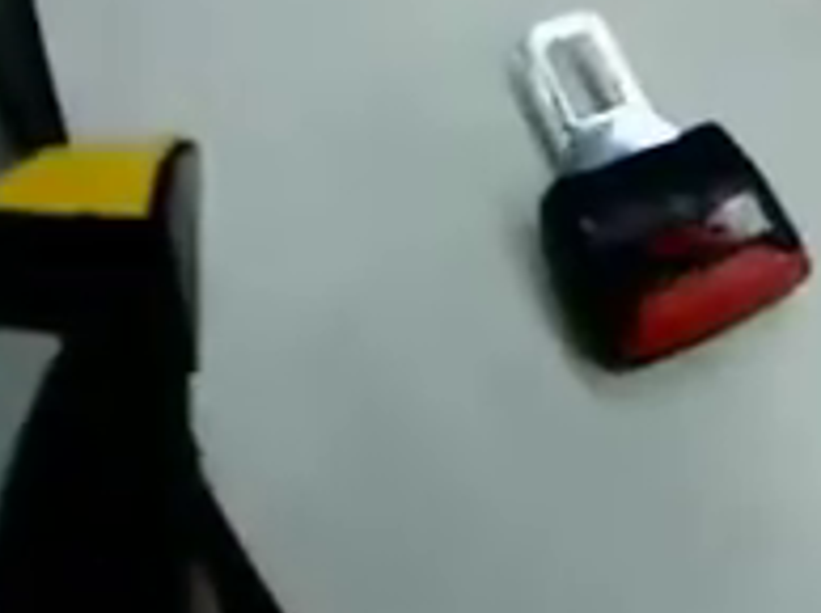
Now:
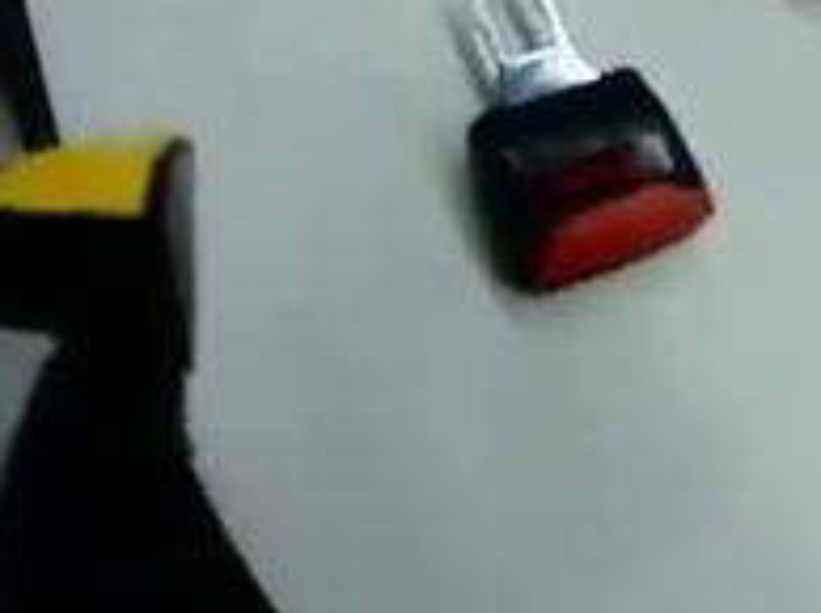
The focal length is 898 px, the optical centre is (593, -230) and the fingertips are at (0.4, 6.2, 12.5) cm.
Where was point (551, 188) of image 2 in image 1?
[635, 258]
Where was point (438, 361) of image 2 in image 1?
[517, 444]
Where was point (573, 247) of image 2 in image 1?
[661, 321]
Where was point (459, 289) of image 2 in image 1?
[537, 366]
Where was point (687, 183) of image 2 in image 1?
[782, 245]
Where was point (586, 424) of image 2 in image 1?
[667, 494]
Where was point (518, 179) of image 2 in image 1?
[597, 249]
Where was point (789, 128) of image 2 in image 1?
out of view
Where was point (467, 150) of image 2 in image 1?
[539, 220]
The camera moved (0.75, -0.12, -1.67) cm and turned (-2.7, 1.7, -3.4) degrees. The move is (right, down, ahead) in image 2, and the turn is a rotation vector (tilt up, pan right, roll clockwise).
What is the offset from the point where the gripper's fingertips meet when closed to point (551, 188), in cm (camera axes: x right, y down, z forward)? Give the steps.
In image 1: (635, 258)
Lens distortion: too large to triangulate
Estimated depth ≈ 19.0 cm
Right of the camera ≈ -1.0 cm
Down from the camera ≈ 9.6 cm
From the fingertips = (right, down, depth) - fingertips = (-1.0, 9.6, 19.0) - (0.4, 6.2, 12.5) = (-1.4, 3.4, 6.5) cm
Is that point where the fingertips would close? no
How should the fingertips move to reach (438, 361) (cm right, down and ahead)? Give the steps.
In image 1: (517, 444)
Lens distortion: too large to triangulate
Estimated depth ≈ 17.9 cm
Right of the camera ≈ -3.7 cm
Down from the camera ≈ 14.2 cm
From the fingertips = (right, down, depth) - fingertips = (-3.7, 14.2, 17.9) - (0.4, 6.2, 12.5) = (-4.1, 8.0, 5.4) cm
Is that point where the fingertips would close? no
